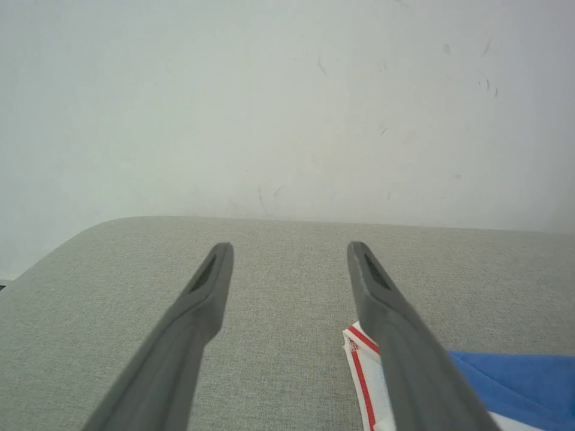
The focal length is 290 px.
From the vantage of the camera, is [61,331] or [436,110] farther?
[436,110]

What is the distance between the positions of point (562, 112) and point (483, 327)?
471 millimetres

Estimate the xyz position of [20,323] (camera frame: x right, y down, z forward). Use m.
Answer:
(-0.267, 0.108, 0.297)

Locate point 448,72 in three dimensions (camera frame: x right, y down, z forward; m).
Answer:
(0.270, -0.242, 0.471)

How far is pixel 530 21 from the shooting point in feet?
1.359

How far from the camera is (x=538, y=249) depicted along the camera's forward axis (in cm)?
37.7

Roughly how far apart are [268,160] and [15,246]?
28.91 inches

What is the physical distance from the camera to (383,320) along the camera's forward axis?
6.6 centimetres

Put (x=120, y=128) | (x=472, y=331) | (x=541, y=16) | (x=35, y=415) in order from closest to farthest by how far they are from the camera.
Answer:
(x=35, y=415)
(x=472, y=331)
(x=541, y=16)
(x=120, y=128)

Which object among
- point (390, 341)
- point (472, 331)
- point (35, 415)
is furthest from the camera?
point (472, 331)

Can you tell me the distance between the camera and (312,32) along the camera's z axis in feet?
1.544

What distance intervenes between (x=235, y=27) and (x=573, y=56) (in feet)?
1.831

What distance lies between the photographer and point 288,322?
27.9cm

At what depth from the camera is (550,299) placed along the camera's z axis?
289 mm

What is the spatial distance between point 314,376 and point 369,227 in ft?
0.896

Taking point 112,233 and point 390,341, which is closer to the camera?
point 390,341

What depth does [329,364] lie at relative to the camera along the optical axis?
240 millimetres

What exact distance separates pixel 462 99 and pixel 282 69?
0.319 meters

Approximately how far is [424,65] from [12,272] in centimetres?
114.3

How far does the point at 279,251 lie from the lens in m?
0.392

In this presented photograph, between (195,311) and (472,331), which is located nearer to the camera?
(195,311)

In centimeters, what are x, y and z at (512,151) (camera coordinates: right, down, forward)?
(42.4, -12.1, 52.4)

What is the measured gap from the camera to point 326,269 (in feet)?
1.157
